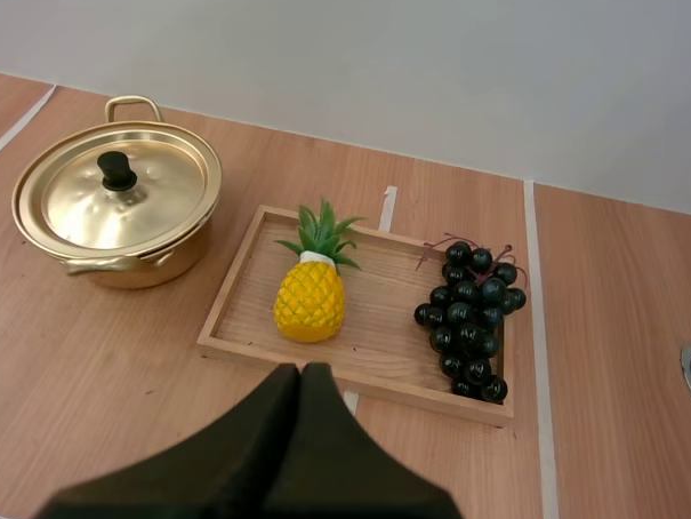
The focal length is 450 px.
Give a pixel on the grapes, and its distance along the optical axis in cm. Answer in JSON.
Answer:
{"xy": [467, 320], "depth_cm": 35.7}

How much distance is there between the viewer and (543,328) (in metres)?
0.42

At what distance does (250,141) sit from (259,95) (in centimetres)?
5.5

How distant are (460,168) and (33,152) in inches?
19.76

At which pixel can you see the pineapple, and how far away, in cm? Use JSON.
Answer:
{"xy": [310, 302], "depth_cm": 34.7}

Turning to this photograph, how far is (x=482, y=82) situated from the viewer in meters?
0.46

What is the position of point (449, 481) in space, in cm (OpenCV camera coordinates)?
(8.0, 17.1, 33.8)

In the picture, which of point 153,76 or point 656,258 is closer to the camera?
point 656,258

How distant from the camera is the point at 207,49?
49.9 cm

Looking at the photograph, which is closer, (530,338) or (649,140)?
(530,338)

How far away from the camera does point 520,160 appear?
0.53 metres

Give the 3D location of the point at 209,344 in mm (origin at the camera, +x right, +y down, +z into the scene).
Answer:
(-111, 70, 364)

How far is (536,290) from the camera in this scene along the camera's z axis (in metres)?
0.45

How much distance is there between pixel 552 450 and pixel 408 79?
1.259ft

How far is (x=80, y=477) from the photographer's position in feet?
1.06

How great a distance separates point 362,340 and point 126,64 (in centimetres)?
43.9

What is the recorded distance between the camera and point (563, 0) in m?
0.38

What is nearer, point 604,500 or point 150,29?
point 604,500

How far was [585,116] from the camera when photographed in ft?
1.53
